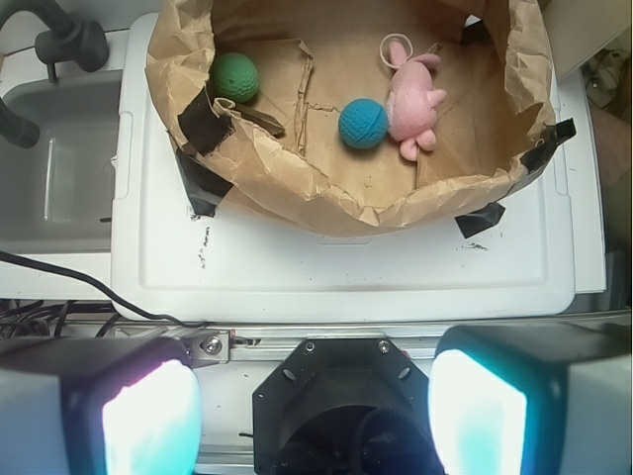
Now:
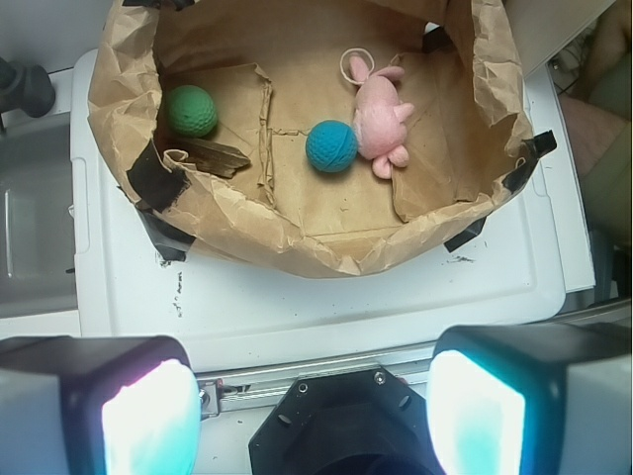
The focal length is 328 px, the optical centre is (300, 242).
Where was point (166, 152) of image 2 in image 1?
[217, 99]
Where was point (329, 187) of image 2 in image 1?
[356, 163]
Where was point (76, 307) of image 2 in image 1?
[109, 249]
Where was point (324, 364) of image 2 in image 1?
[333, 328]
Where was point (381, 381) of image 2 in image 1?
[384, 350]
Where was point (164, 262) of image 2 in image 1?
[194, 216]
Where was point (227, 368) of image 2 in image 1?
[241, 321]
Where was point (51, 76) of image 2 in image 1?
[107, 35]
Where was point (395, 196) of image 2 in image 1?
[418, 178]
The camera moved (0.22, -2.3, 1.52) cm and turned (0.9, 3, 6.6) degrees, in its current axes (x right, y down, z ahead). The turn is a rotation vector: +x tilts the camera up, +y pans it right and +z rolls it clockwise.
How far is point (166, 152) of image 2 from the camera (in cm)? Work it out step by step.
Same point in image 1: (217, 99)
Lens distortion: small
With the camera's turn undone = (217, 99) rotated by (-0.9, -3, -6.6) degrees = (183, 114)
Disparity in y = 114 - 152 = -38 px
Pixels from centre = 114 - 242 = -128 px
Depth = (focal length · move down - pixels from centre · move ahead) / disparity = (328 · (-2.3) - (-128) · 1.52) / (-38) = (-754.4 - (-194.56)) / (-38) = -559.84 / (-38) = 14.7 cm
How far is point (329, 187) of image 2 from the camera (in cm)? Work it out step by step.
Same point in image 1: (356, 163)
Lens distortion: small
With the camera's turn undone = (356, 163) rotated by (-0.9, -3, -6.6) degrees = (329, 164)
Disparity in y = 164 - 187 = -23 px
Pixels from centre = 164 - 242 = -78 px
Depth = (focal length · move down - pixels from centre · move ahead) / disparity = (328 · (-2.3) - (-78) · 1.52) / (-23) = (-754.4 - (-118.56)) / (-23) = -635.84 / (-23) = 27.6 cm
